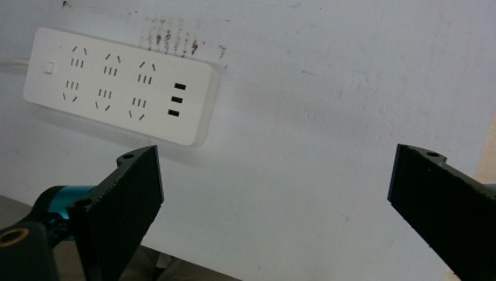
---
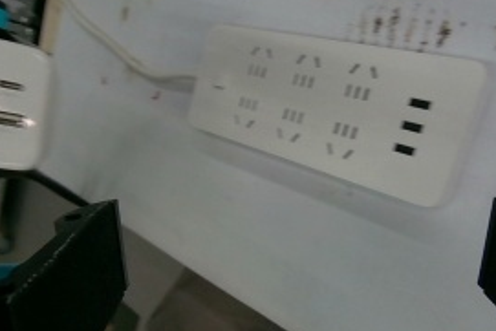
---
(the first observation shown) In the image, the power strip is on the left.
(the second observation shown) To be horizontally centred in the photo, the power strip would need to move left.
